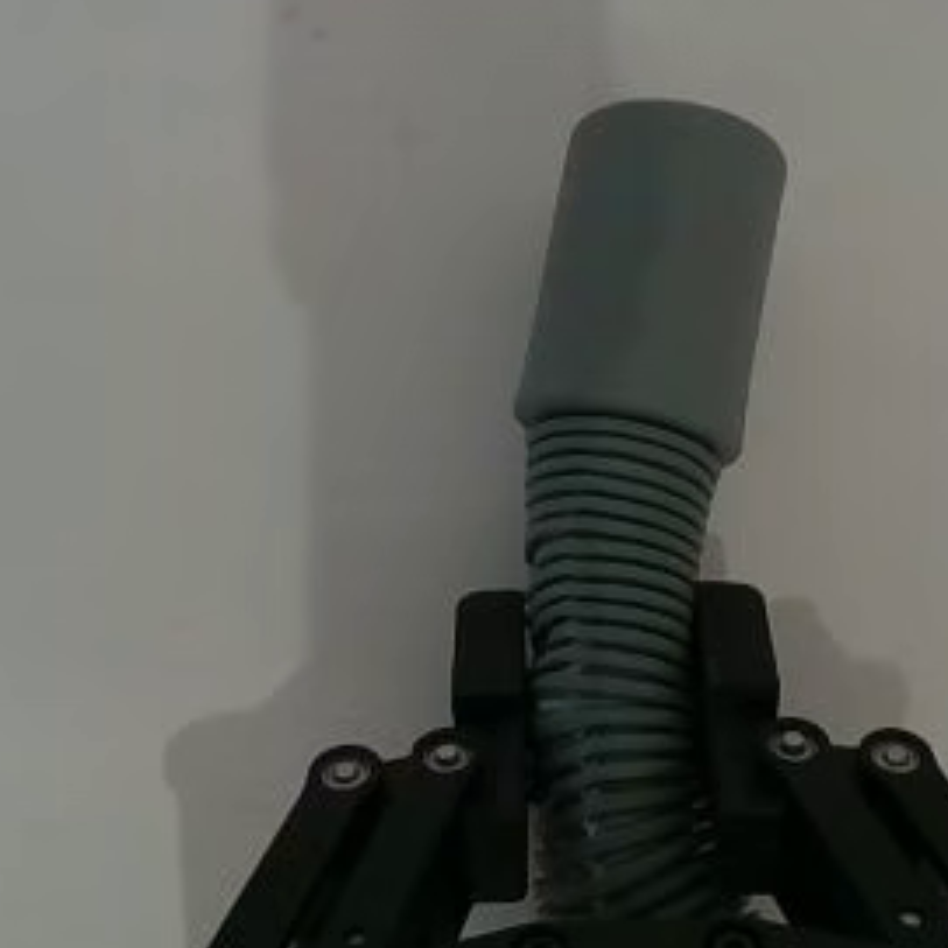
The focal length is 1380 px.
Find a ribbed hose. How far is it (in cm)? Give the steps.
Position in the image: (617, 487)
Edge pixels: (533, 664), (690, 664)
Size in pixels = 690 - 533 = 157 px
True size ≈ 1.9 cm
Distance from the camera = focal length * true size / size in pixels = 1380 * 1.9 / 157 = 16.7 cm
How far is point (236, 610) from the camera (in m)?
0.185
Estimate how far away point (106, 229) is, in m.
0.195
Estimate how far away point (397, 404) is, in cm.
19.2
